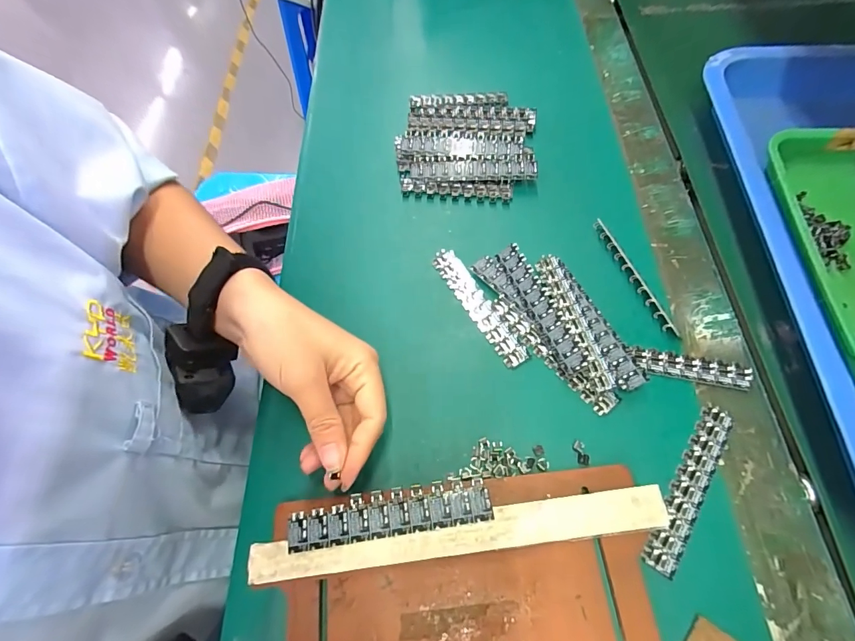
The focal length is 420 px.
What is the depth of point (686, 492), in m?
0.254
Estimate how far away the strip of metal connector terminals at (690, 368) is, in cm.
28.8
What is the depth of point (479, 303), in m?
0.312
